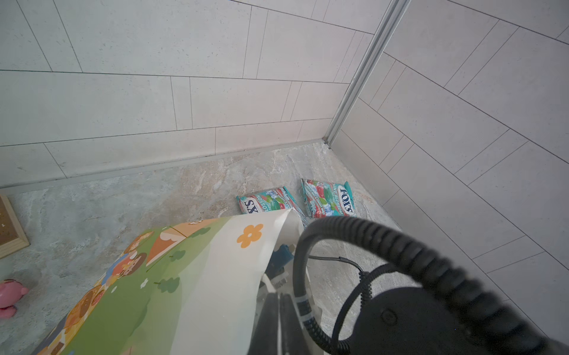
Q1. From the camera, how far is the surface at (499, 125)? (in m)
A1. It's about 0.437 m away.

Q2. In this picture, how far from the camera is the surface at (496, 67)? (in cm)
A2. It's 42.4 cm away.

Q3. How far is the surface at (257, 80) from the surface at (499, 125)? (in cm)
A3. About 55.9 cm, straight-line.

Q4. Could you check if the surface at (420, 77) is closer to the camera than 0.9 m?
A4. Yes

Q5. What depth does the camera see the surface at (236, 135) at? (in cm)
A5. The depth is 59.5 cm.

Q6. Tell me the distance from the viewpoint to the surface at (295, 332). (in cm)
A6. It's about 6.8 cm away.

